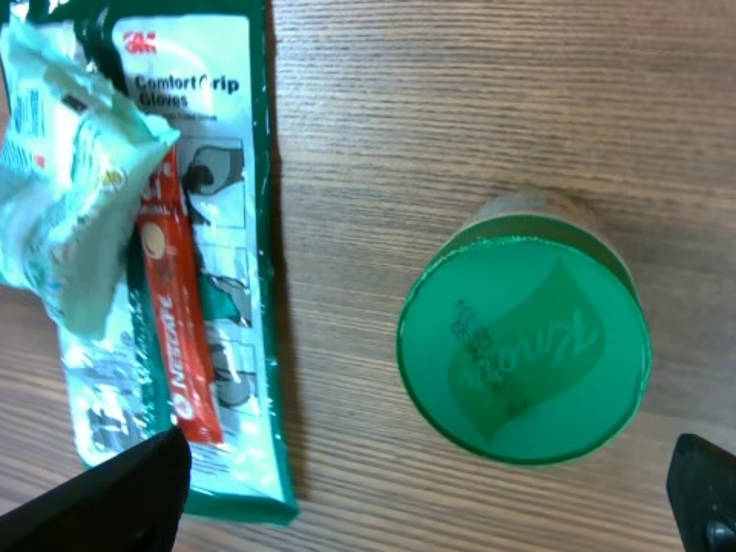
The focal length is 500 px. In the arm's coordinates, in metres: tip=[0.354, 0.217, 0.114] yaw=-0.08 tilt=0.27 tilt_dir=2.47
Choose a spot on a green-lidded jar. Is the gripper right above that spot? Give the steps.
Green-lidded jar: at (523, 345)
Where the gripper would land: (462, 367)
Gap right in the picture ≈ 0.015 m
Gap up in the picture ≈ 0.008 m
Picture right, in the arm's axes = (cos(yaw), sin(yaw)) = (cos(-0.08), sin(-0.08)) = (0.997, -0.080)
Picture up, in the arm's axes = (-sin(yaw), cos(yaw)) = (0.080, 0.997)
Move = gap right * picture right + gap up * picture up = 0.015 * (0.997, -0.080) + 0.008 * (0.080, 0.997) = (0.016, 0.007) m
New position = tip + move = (0.354, 0.217) + (0.016, 0.007) = (0.370, 0.224) m
Distance to move = sqrt(0.016^2 + 0.007^2) = 0.017 m
Lined up (within 0.02 m)? 0.017 < 0.02, so yes
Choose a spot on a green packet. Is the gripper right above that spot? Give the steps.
Green packet: at (177, 48)
Where the gripper would land: (462, 367)
Gap right in the picture ≈ -0.133 m
Gap up in the picture ≈ 0.094 m
Picture right, in the arm's axes = (cos(yaw), sin(yaw)) = (cos(-0.08), sin(-0.08)) = (0.997, -0.080)
Picture up, in the arm's axes = (-sin(yaw), cos(yaw)) = (0.080, 0.997)
Move = gap right * picture right + gap up * picture up = -0.133 * (0.997, -0.080) + 0.094 * (0.080, 0.997) = (-0.125, 0.104) m
New position = tip + move = (0.354, 0.217) + (-0.125, 0.104) = (0.229, 0.321) m
Distance to move = sqrt((-0.125)^2 + 0.104^2) = 0.163 m
Lined up (within 0.02 m)? 0.163 >= 0.02, so no
